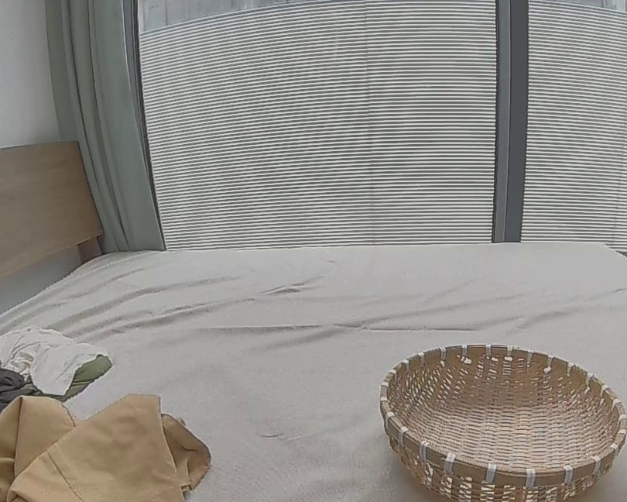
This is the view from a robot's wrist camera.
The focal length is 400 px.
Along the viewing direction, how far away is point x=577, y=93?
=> 116.6 cm
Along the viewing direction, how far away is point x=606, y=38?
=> 109.4 cm
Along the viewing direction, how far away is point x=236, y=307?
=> 92.7 cm
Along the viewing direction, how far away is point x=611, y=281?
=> 87.0 cm
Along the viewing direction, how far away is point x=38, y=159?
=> 133.0 cm
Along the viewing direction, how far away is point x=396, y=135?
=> 144.8 cm
